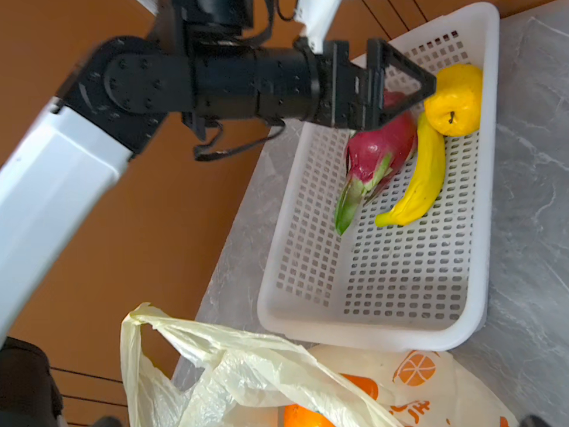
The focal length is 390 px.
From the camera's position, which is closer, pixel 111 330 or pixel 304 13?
pixel 304 13

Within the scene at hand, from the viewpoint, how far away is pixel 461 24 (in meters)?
0.420

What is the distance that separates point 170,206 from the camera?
77.5 centimetres

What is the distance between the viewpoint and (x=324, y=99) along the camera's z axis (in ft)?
1.096

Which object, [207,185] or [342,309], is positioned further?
[207,185]

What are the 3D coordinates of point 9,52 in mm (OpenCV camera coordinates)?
(-413, -229, 631)

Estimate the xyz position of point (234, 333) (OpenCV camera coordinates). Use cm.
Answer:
(-3.6, 8.4, 30.0)

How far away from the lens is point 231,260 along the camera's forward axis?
747 mm

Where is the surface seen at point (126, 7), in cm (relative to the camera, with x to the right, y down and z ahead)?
(-28.0, -34.6, 73.2)

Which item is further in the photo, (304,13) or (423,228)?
(423,228)

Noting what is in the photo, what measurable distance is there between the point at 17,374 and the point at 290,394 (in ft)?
0.677

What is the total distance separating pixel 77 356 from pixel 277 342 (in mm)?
529

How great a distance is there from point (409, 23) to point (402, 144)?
25.3 centimetres

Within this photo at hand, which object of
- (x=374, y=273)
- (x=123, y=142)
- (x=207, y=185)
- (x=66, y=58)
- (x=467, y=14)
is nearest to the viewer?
(x=123, y=142)

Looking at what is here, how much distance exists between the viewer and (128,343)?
32.9 cm

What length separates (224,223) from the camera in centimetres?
84.1

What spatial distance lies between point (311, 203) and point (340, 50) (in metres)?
0.230

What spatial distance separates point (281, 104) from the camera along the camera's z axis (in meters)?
0.328

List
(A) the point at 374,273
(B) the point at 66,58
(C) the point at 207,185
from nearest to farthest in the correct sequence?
(A) the point at 374,273 → (B) the point at 66,58 → (C) the point at 207,185

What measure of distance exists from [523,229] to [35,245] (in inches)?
16.39

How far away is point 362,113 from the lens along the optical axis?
0.316 m

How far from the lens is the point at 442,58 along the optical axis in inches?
18.09

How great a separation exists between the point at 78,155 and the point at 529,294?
0.386 meters
